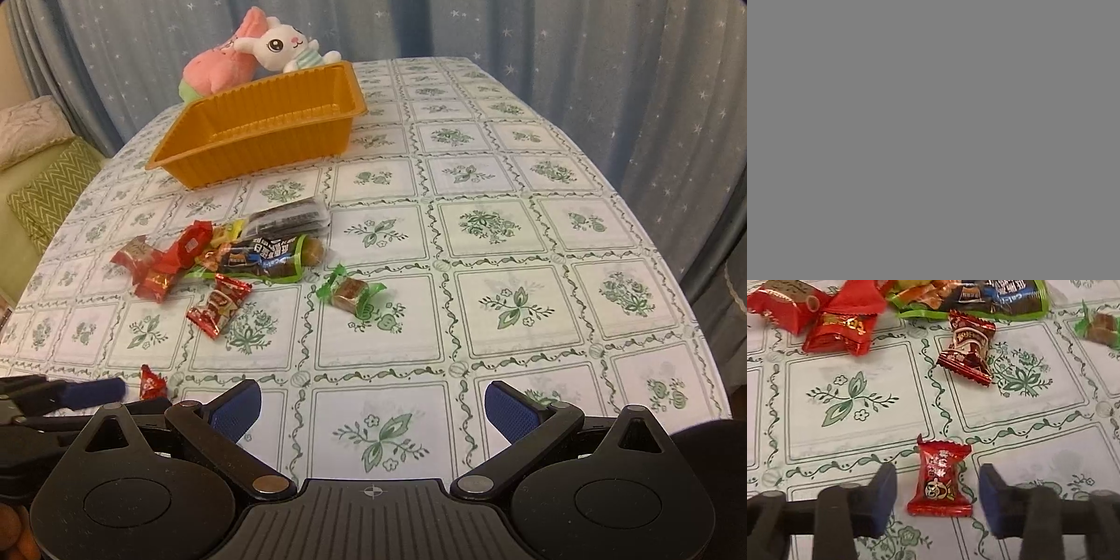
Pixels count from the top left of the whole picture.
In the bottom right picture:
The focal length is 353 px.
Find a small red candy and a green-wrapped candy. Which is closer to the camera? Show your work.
Small red candy: at (941, 480), depth: about 16.2 cm
Green-wrapped candy: at (1102, 325), depth: about 23.7 cm
Depths: 16.2 < 23.7
Closer: small red candy
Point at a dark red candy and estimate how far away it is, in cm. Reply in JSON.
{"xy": [967, 348], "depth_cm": 21.2}
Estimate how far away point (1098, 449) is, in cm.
19.2
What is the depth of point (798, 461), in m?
0.182
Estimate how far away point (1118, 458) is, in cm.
18.9
